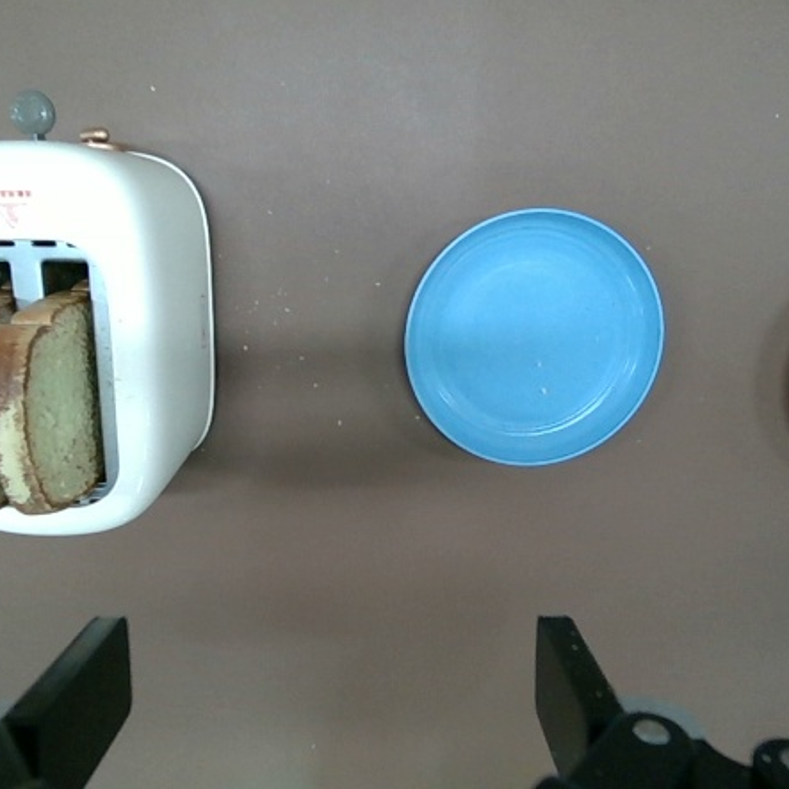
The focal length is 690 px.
How far forward along the tool axis does the blue plate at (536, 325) sit relative to the gripper's fingertips? Use a full sentence.

Depth-wise, along the approach, the blue plate lies in front of the fingers by 38 cm.

What is the fingertip distance to the toaster? Use a full sentence.

Measured at the fingertips, my distance to the toaster is 29 cm.

Give the lateral move that would center the gripper on the blue plate. Use a full sentence.

The lateral move that lines the hand up with the blue plate is 13 cm to the right.

